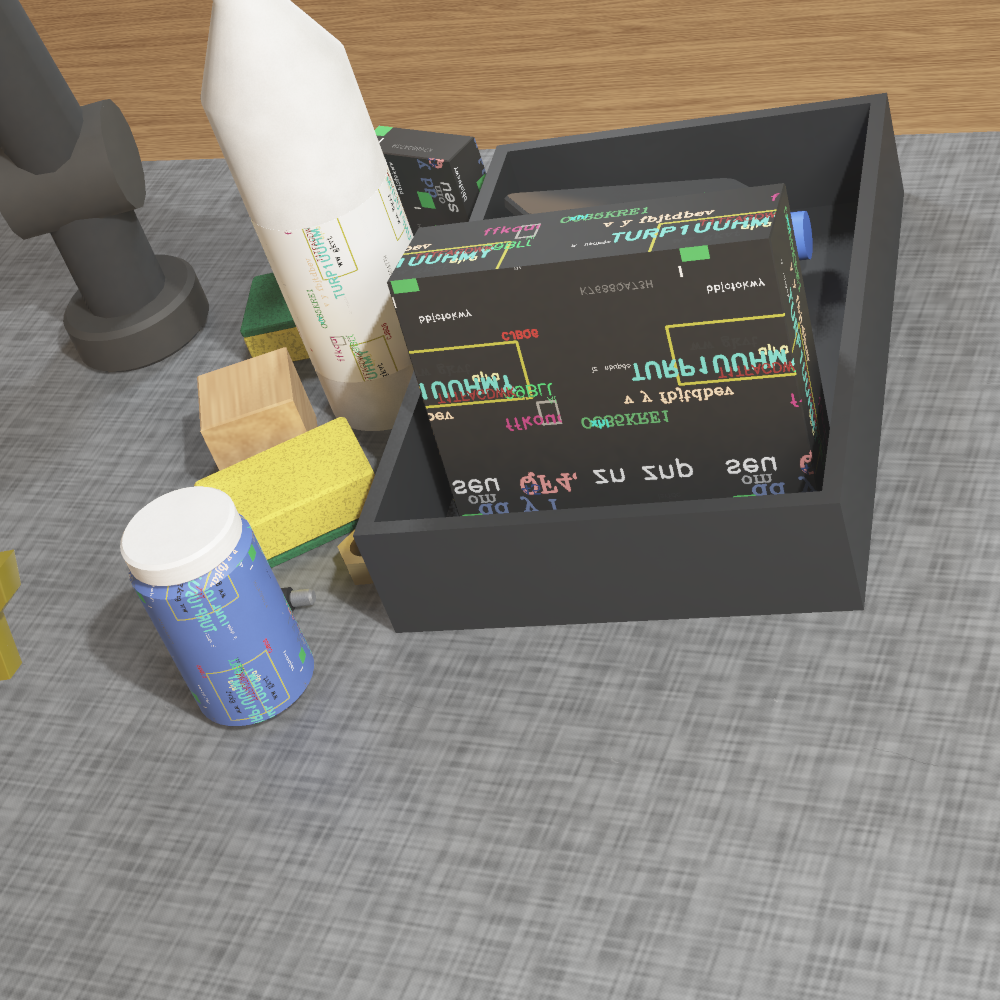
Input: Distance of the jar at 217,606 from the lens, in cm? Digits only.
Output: 100.4
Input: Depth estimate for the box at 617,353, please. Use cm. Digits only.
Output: 103.3
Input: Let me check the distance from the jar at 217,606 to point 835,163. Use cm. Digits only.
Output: 51.7
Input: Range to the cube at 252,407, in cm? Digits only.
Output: 118.6
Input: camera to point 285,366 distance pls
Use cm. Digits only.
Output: 121.0
